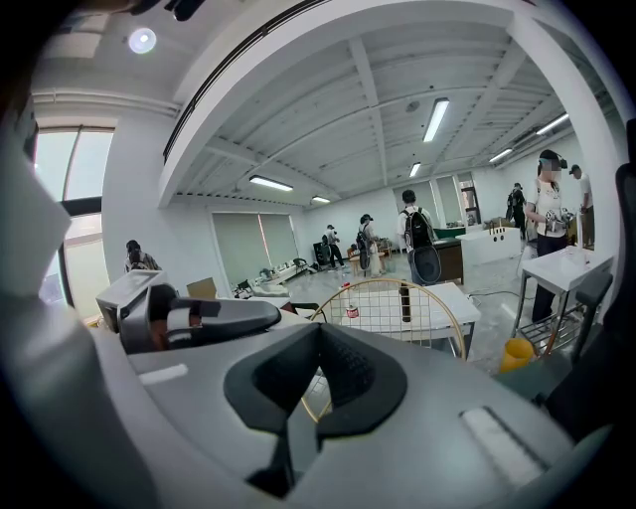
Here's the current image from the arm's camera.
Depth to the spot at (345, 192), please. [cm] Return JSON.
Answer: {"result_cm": 501.9}
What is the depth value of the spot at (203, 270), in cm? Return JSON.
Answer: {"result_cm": 283.8}
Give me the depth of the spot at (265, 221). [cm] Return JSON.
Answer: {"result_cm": 496.4}
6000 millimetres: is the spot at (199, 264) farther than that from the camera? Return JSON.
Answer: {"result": false}
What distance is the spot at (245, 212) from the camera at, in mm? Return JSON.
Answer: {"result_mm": 4139}
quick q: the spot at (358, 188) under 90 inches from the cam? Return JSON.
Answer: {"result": false}
